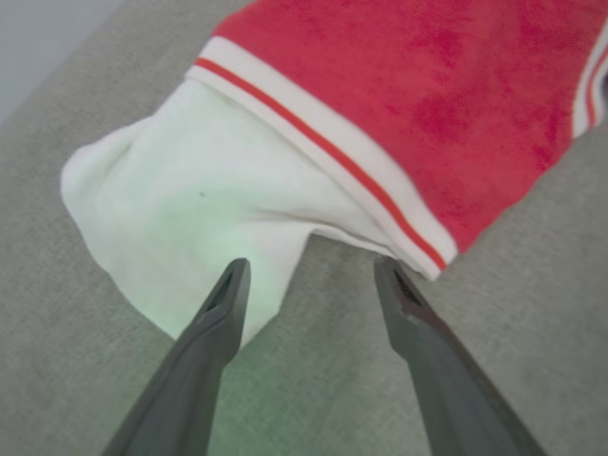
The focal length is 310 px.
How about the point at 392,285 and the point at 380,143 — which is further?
the point at 380,143

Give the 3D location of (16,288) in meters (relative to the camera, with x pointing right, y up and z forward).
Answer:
(-0.162, -0.034, 0.175)

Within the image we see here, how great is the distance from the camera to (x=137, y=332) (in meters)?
0.154

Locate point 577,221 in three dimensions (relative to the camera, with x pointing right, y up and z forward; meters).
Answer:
(0.127, 0.003, 0.137)

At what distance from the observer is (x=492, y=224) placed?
14.1cm

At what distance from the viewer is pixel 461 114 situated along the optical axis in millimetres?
139

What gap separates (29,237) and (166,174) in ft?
0.374

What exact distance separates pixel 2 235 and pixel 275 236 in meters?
0.179

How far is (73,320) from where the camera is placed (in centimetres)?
16.2

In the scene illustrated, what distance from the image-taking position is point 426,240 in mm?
132

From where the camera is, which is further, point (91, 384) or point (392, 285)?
point (91, 384)

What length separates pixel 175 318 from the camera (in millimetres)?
138

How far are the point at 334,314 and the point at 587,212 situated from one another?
12.8 cm

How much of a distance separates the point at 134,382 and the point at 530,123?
22.3cm

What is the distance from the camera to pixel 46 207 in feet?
0.615

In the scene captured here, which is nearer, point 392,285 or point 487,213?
point 392,285

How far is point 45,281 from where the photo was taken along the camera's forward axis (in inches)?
6.78

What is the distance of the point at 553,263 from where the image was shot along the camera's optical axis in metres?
0.134

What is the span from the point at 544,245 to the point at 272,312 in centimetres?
12.6

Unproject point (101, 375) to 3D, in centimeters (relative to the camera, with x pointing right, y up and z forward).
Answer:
(-9.7, -7.1, 15.1)

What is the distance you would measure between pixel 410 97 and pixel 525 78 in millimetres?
64
